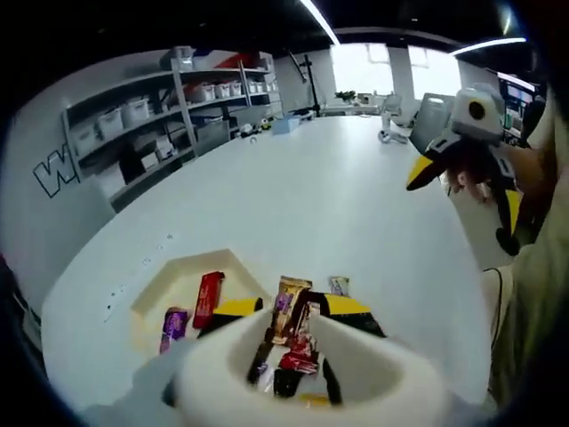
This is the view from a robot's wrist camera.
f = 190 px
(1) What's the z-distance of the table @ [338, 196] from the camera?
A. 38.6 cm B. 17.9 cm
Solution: A
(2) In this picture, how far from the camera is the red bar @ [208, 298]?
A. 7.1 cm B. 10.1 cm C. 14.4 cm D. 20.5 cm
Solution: D
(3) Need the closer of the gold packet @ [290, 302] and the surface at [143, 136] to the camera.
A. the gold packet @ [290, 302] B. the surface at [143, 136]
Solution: A
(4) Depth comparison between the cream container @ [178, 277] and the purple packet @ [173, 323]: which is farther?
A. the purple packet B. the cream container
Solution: B
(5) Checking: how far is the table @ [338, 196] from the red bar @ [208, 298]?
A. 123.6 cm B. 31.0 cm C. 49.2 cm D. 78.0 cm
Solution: B
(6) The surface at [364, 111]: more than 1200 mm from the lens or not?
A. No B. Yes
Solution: B
